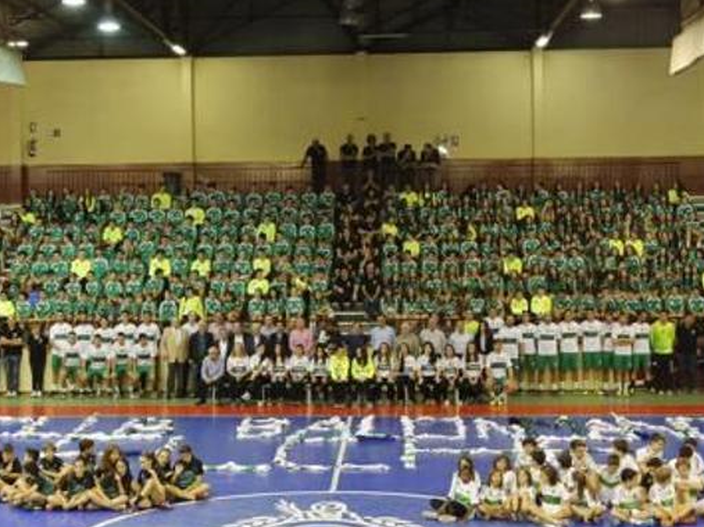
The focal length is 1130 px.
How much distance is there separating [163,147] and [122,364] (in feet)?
42.9

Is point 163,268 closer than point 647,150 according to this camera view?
Yes

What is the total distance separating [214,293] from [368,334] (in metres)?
4.71

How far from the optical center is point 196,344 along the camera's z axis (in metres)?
25.8

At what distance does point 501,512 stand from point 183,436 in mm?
8121

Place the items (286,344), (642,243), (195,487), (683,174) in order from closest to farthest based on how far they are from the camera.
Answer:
(195,487), (286,344), (642,243), (683,174)

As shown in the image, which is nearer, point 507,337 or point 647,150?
point 507,337

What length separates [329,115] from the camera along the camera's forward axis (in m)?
37.8

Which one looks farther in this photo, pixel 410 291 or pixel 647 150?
pixel 647 150

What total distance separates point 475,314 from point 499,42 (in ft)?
46.3

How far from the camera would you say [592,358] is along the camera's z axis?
85.9 ft

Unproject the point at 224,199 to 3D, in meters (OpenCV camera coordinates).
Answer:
(-3.79, -1.91, 33.35)

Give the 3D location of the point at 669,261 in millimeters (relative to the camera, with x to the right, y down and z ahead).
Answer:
(8229, -54, 29608)

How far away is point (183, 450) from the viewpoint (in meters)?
15.9

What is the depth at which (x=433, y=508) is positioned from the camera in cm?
1476

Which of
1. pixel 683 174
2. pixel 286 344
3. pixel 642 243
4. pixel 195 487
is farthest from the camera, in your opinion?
pixel 683 174

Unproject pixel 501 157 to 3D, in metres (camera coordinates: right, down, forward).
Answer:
(4.97, -3.53, 37.76)

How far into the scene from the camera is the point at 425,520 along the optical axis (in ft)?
47.3

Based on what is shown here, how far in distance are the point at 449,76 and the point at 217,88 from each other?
7.78 metres

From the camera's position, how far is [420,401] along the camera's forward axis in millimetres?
24617

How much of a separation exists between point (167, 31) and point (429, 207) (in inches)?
404

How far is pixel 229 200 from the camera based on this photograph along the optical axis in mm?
33388

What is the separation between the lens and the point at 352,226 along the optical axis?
3149 cm
